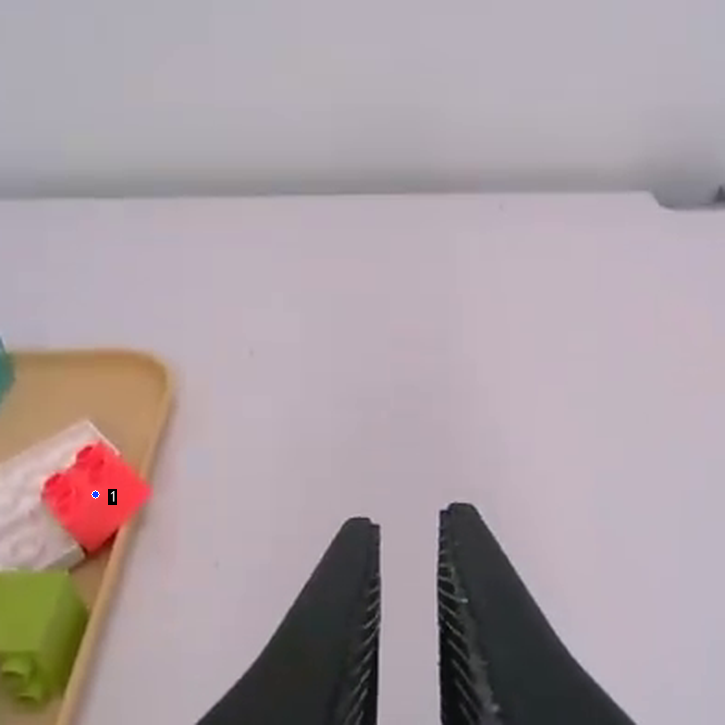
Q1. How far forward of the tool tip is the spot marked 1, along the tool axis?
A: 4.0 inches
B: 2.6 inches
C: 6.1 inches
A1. C

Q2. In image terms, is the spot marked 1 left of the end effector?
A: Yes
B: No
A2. A

